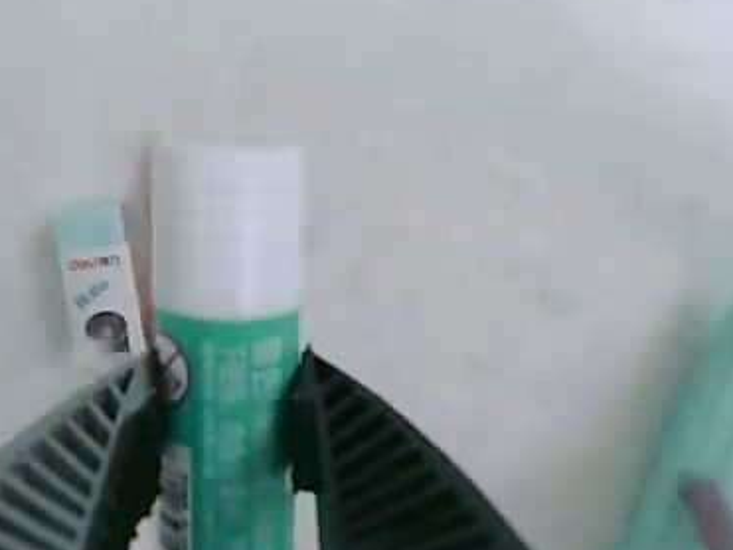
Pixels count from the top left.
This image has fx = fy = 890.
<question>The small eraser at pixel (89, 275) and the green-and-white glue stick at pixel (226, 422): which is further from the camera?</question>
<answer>the small eraser</answer>
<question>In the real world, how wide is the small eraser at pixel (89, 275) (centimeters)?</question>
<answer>1.7 centimeters</answer>
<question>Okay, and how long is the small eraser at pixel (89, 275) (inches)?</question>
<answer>1.4 inches</answer>
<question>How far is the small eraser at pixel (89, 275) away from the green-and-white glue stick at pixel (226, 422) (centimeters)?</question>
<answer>9.1 centimeters</answer>
